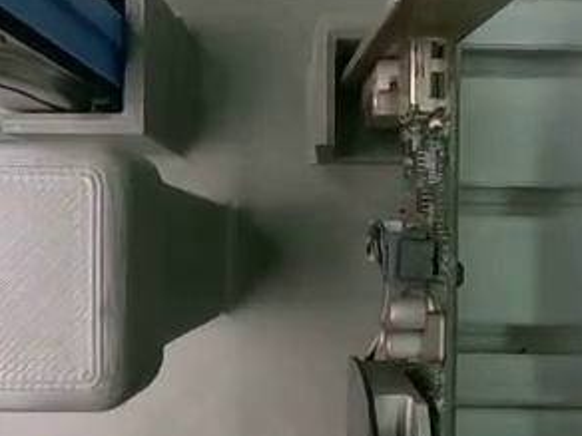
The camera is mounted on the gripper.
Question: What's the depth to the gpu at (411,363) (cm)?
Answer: 15.1 centimeters

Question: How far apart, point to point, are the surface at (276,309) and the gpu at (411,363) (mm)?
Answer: 76 millimeters

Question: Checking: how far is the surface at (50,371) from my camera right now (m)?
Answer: 0.081 meters

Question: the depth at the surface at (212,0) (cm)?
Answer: 22.7 centimeters

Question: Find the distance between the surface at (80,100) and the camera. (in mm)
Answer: 182 millimeters

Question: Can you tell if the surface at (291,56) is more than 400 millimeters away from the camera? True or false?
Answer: False

